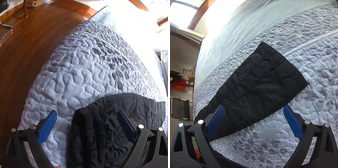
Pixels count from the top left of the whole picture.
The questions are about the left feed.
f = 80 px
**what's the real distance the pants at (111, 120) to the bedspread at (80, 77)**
approximately 99mm

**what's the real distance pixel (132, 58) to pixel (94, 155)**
approximately 358mm

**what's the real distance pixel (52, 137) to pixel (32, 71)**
approximately 599mm

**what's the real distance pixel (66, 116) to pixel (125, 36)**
approximately 485mm

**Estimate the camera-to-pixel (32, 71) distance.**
approximately 533mm

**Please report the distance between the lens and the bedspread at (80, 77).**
approximately 147mm

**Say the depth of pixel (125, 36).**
approximately 355mm

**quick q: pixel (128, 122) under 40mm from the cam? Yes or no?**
no

